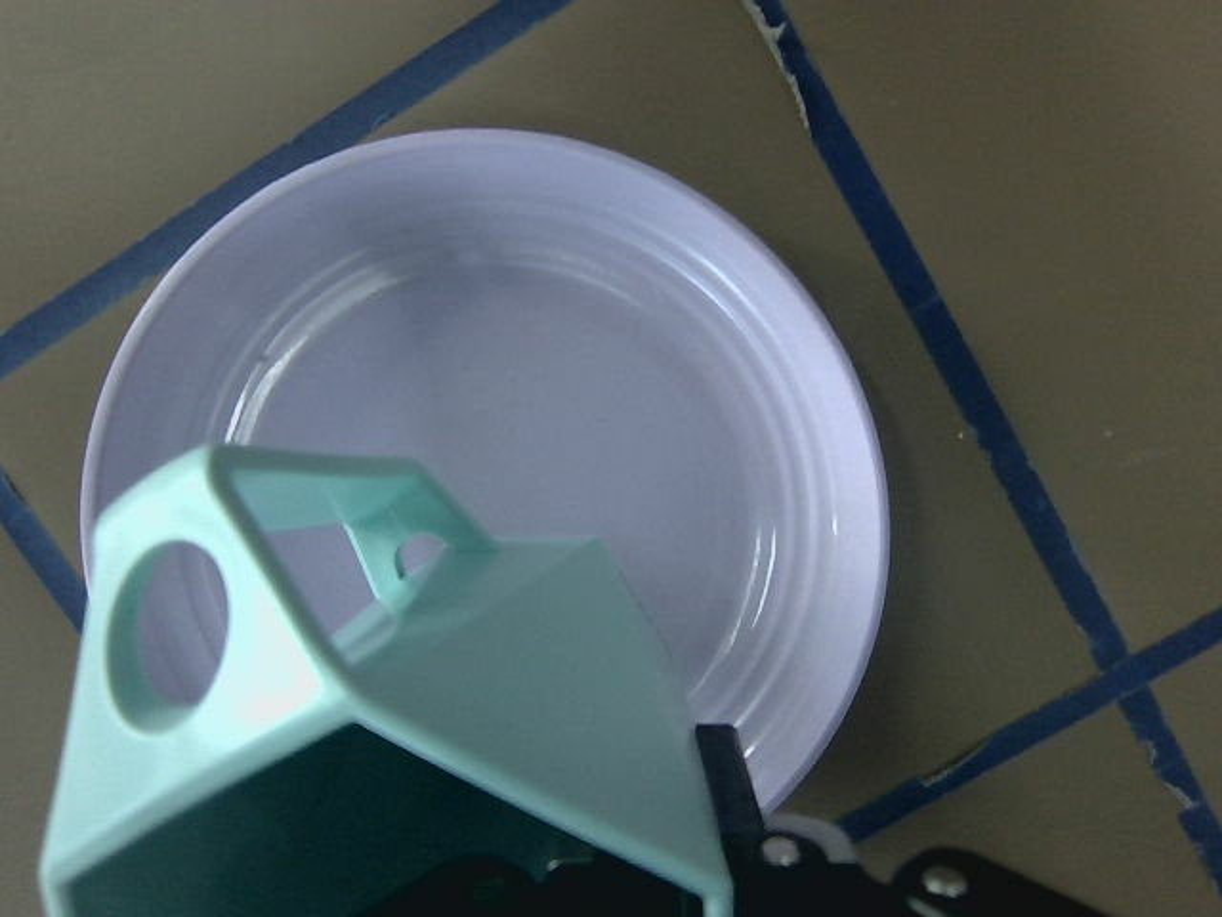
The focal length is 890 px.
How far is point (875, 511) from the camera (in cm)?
22.0
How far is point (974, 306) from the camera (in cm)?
23.6
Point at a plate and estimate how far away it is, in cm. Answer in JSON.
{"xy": [524, 314], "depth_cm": 23.3}
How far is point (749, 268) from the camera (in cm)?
21.5
